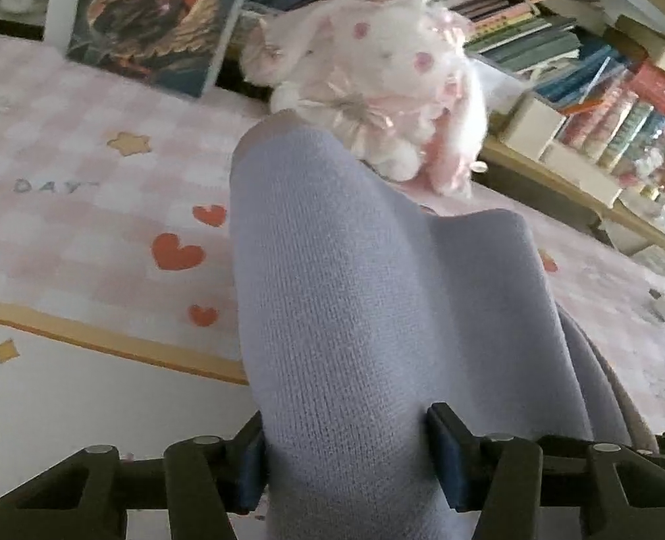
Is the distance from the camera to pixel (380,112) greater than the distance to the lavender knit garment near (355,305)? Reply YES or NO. YES
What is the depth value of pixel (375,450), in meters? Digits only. 0.11
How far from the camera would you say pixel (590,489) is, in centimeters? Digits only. 8
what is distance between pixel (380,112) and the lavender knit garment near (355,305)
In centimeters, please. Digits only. 31
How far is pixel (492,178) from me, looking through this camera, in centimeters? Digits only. 60
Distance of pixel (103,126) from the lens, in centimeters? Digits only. 36
